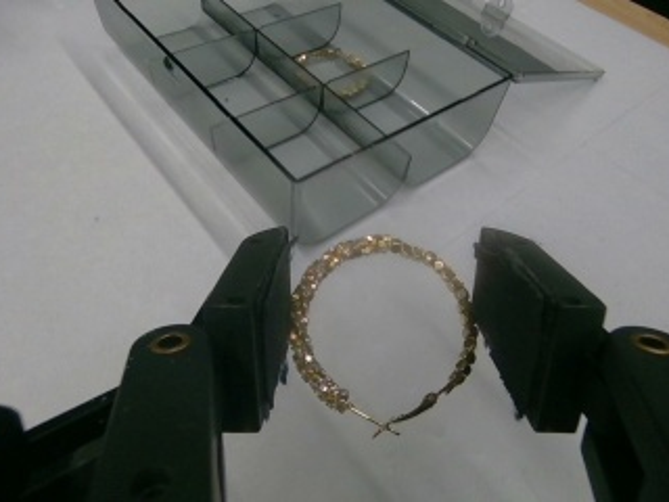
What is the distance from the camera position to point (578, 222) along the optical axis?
0.21 metres

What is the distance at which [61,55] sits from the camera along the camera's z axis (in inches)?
10.20

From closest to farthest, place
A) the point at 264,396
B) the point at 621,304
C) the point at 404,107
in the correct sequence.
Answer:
the point at 264,396 → the point at 621,304 → the point at 404,107

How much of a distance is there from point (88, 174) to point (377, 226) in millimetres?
133

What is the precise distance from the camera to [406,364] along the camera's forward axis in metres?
0.17

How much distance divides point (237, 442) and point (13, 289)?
0.10m

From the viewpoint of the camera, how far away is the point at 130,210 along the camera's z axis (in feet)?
0.65

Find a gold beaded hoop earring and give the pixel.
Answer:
(381, 249)

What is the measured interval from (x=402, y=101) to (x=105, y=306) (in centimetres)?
18.3

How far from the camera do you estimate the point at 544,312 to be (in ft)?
0.24

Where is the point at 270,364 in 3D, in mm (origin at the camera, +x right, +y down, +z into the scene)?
(-11, 20, 81)

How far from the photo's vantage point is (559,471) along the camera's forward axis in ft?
0.48

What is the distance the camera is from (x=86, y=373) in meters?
0.16

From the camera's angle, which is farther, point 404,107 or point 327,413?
point 404,107

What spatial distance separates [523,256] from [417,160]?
0.381 ft

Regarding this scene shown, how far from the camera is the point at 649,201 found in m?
0.23

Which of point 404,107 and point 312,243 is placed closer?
point 312,243

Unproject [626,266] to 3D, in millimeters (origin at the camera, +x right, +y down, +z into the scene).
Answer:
(132, 7, 200)
